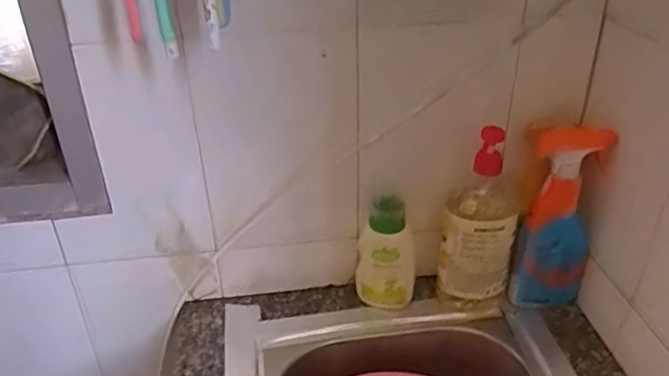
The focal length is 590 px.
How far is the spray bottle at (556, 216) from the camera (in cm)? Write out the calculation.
Endpoints: (572, 126), (551, 306)
Actual size ≈ 23.2 cm
Size in pixels = √((572 − 551)² + (306 − 126)²) = 181 px
Distance = focal length × actual size ÷ size in pixels = 590 × 23.2 ÷ 181 = 75.6 cm
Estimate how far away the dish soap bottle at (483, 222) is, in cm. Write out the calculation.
Endpoints: (498, 125), (465, 299)
Actual size ≈ 23.2 cm
Size in pixels = √((498 − 465)² + (299 − 125)²) = 177 px
Distance = focal length × actual size ÷ size in pixels = 590 × 23.2 ÷ 177 = 77.3 cm
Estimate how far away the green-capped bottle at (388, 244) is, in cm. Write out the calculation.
Endpoints: (385, 194), (385, 309)
Actual size ≈ 15.5 cm
Size in pixels = 309 − 194 = 115 px
Distance = focal length × actual size ÷ size in pixels = 590 × 15.5 ÷ 115 = 79.5 cm
